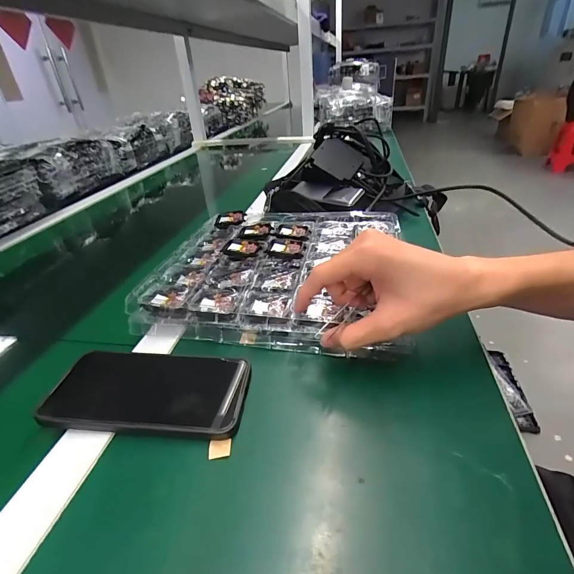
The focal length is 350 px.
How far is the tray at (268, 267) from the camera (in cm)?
43.2
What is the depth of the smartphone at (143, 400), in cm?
29.0
